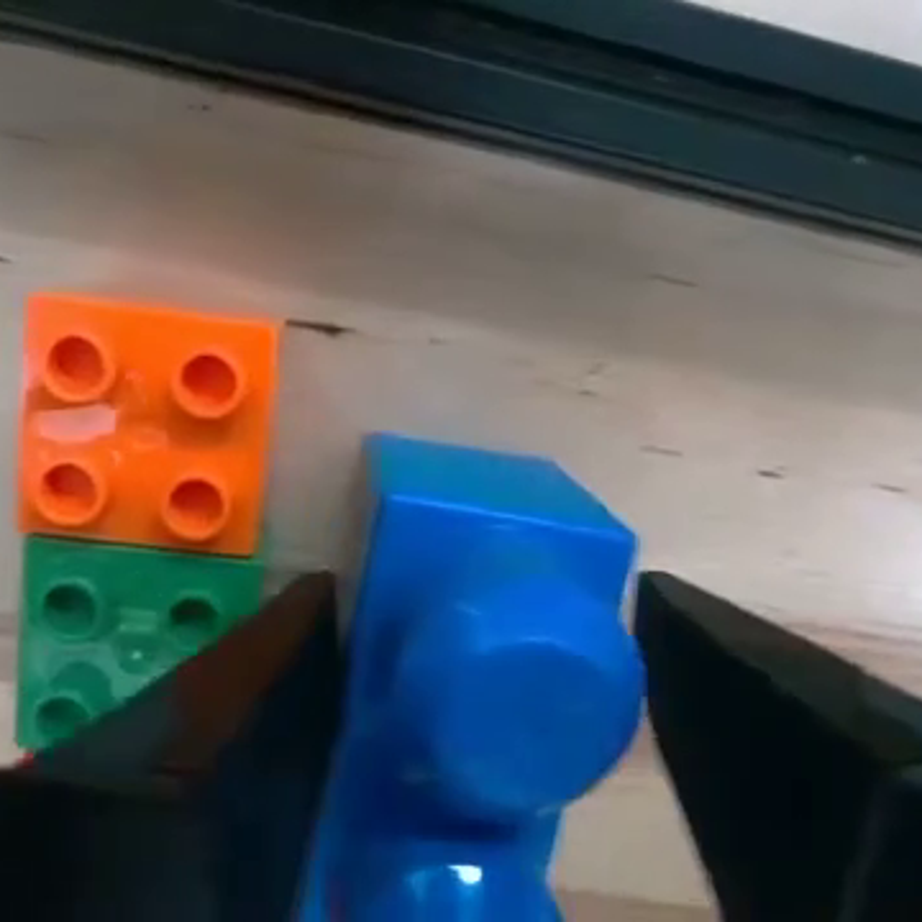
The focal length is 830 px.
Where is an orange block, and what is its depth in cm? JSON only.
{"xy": [152, 423], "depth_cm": 11.0}
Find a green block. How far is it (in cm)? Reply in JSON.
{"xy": [121, 641], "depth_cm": 11.6}
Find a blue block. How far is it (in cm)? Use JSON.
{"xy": [480, 641], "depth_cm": 7.9}
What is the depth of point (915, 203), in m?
0.125
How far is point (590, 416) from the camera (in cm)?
13.6
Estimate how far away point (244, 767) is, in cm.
6.6
